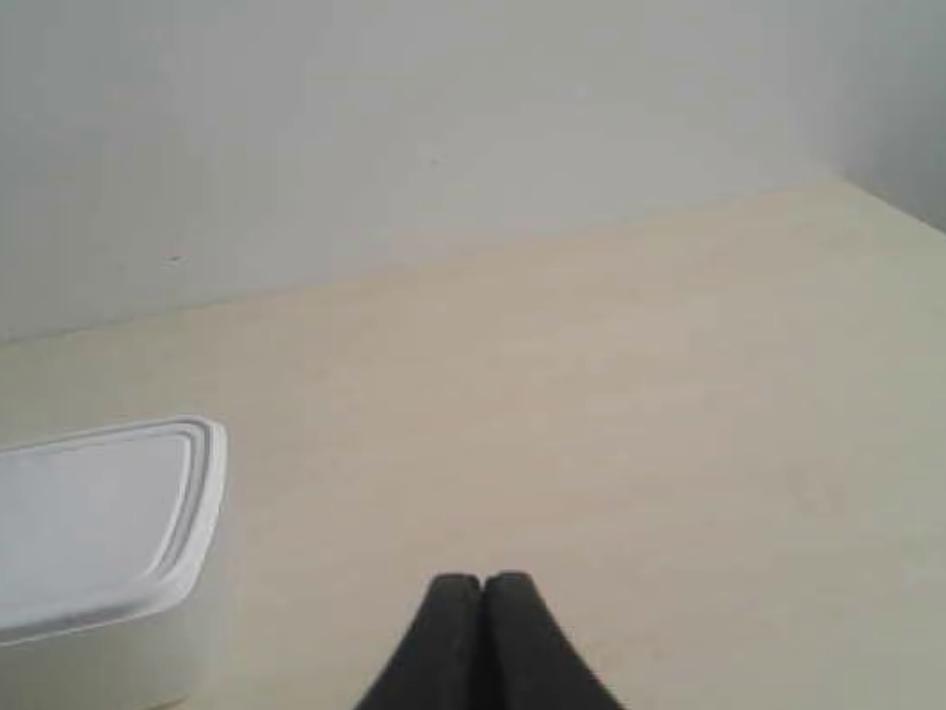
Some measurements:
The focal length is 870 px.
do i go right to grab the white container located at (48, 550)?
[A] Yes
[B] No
B
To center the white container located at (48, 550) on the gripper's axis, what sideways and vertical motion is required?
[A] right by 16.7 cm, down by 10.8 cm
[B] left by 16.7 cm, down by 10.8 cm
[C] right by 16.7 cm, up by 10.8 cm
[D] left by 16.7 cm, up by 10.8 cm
B
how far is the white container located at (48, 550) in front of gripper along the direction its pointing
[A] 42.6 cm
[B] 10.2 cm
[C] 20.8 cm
C
